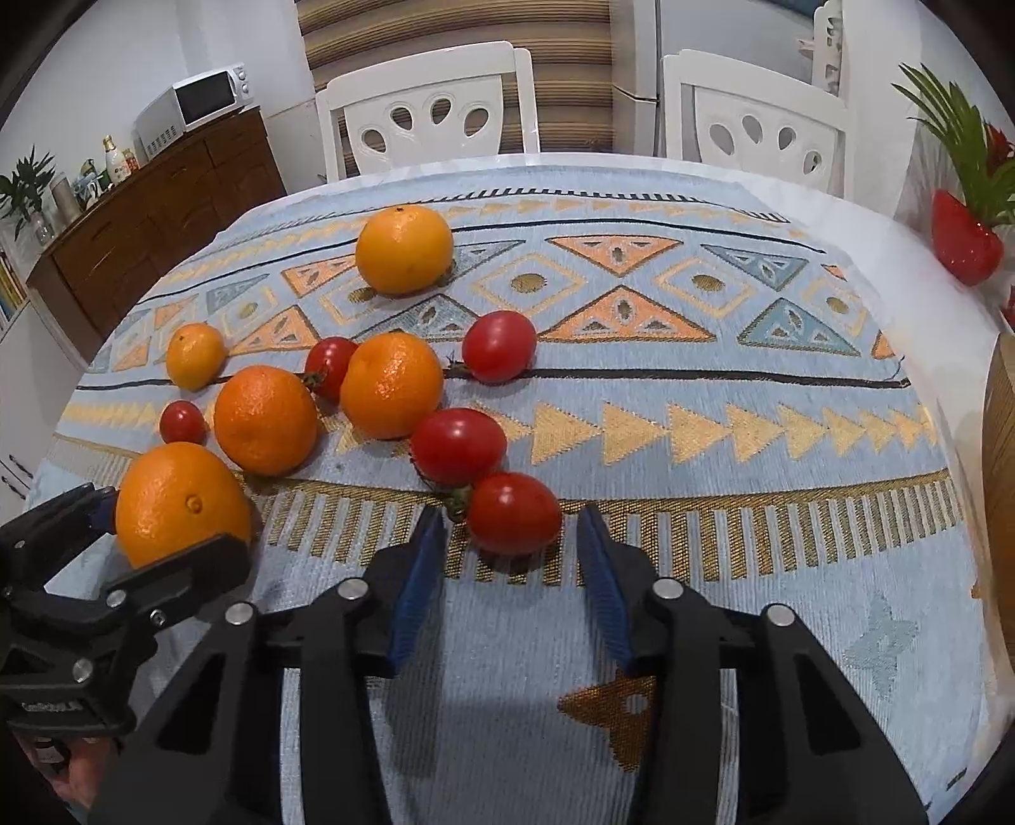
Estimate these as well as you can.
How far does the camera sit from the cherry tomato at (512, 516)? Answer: 4.2 inches
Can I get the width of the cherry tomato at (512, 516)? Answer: 1.1 inches
